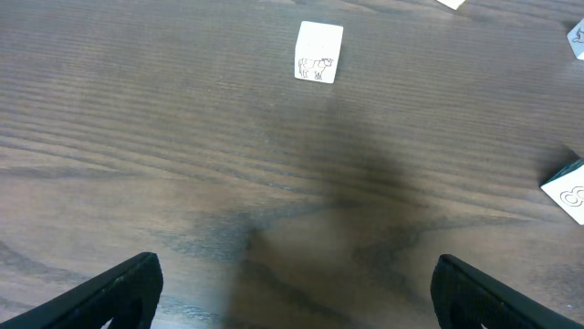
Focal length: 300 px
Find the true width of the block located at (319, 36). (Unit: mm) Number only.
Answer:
30
